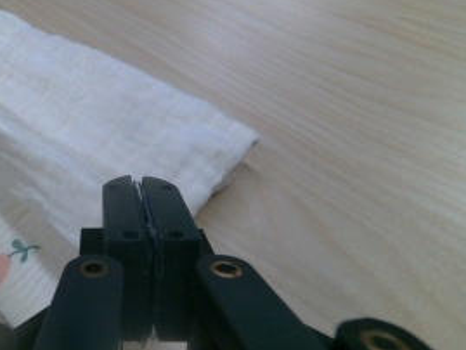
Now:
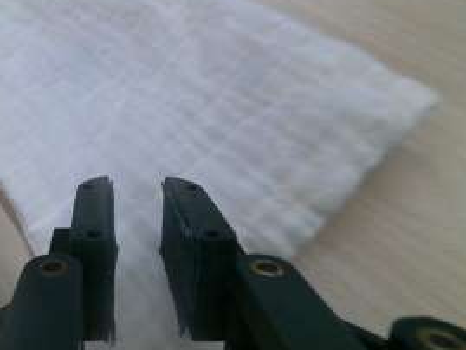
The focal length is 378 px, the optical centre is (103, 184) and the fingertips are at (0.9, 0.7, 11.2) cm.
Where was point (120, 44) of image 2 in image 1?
[36, 104]
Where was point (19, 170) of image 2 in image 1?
out of view
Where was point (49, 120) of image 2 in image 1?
out of view
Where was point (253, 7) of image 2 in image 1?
[133, 72]
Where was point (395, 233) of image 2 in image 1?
[231, 242]
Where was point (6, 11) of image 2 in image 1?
out of view
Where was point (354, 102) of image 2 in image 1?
[203, 139]
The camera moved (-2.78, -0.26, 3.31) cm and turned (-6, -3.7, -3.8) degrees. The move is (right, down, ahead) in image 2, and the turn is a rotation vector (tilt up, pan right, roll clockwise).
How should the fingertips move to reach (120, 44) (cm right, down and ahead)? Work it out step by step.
In image 1: (36, 104)
Lens distortion: small
With the camera's turn undone = (36, 104) rotated by (6, 3.7, 3.8) degrees = (66, 59)
Disparity in x = 66 - 120 = -54 px
Pixels from centre = 66 - 103 = -37 px
Depth = (focal length * move right - pixels from centre * move ahead) / disparity = (378 * (-2.78) - (-37) * 3.31) / (-54) = (-1050.84 - (-122.47)) / (-54) = -928.37 / (-54) = 17.2 cm
Right of the camera = (x - centre x) * depth / focal length = (120 - 103) * 17.2 / 378 = 0.8 cm
Down from the camera = (y - centre y) * depth / focal length = (44 - 184) * 17.2 / 378 = -6.4 cm
From the fingertips = (right, down, depth) - fingertips = (0.8, -6.4, 17.2) - (0.9, 0.7, 11.2) = (-0.1, -7.1, 6.0) cm
Between the fingers? no
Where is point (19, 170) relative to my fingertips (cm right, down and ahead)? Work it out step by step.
In image 1: out of view, so can't triangulate
Depth by eye ≈ 15.2 cm
Right of the camera = (x - centre x) * depth / focal length = (19 - 103) * 15.2 / 378 = -3.4 cm
Down from the camera = (y - centre y) * depth / focal length = (170 - 184) * 15.2 / 378 = -0.6 cm
From the fingertips = (right, down, depth) - fingertips = (-3.4, -0.6, 15.2) - (0.9, 0.7, 11.2) = (-4.3, -1.3, 4.0) cm
Between the fingers? no
